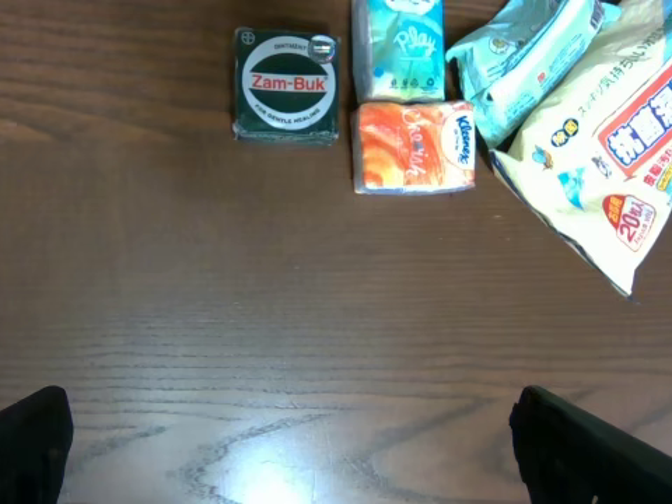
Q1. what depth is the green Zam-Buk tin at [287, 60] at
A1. 0.270 meters

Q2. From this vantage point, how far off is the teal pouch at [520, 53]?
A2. 0.270 meters

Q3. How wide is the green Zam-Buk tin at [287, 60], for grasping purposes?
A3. 0.061 meters

